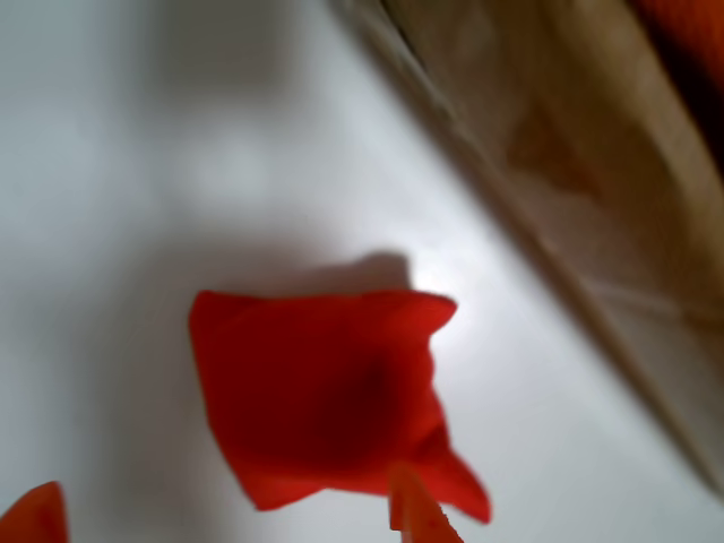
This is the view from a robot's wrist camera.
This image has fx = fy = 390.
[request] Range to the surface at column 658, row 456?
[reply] Roughly 15.9 centimeters
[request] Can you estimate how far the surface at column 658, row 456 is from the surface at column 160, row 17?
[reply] Roughly 23.3 centimeters
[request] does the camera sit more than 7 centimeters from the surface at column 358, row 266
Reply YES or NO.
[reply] YES
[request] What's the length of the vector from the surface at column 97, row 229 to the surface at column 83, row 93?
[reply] Roughly 3.8 centimeters
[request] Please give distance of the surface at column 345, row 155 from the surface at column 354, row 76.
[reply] Roughly 2.2 centimeters
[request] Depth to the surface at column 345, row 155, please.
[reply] Roughly 11.9 centimeters
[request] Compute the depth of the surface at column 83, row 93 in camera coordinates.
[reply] Roughly 10.9 centimeters
